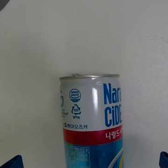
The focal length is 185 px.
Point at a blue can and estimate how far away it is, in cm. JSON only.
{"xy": [94, 152], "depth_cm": 14.1}
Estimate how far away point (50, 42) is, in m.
0.19
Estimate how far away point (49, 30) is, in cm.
18.5
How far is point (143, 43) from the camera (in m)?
0.17
